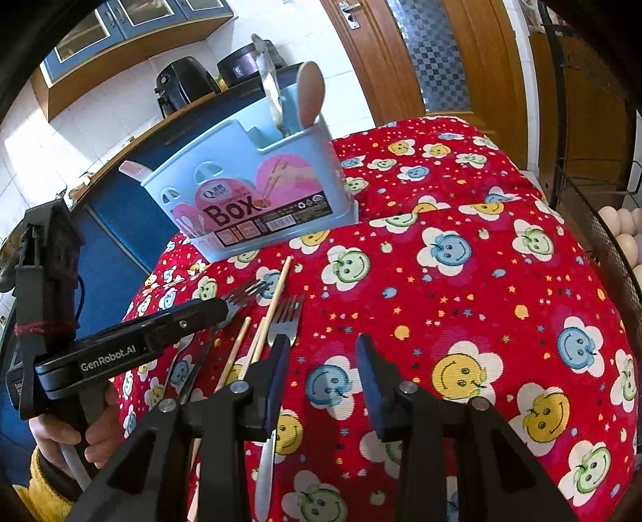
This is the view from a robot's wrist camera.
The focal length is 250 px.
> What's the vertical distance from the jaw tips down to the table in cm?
2.0
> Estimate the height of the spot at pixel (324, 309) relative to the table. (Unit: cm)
0.0
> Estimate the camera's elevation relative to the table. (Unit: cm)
13.0
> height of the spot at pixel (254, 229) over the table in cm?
3.1
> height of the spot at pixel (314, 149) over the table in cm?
7.7
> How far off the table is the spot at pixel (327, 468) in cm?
0.0
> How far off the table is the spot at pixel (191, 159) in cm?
12.2
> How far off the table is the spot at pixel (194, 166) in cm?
11.4
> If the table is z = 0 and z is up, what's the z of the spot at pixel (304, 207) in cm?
3.4
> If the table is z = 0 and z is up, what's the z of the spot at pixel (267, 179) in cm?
7.2
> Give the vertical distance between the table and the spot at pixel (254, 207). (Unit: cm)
5.3
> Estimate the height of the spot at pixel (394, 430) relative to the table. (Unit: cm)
4.8
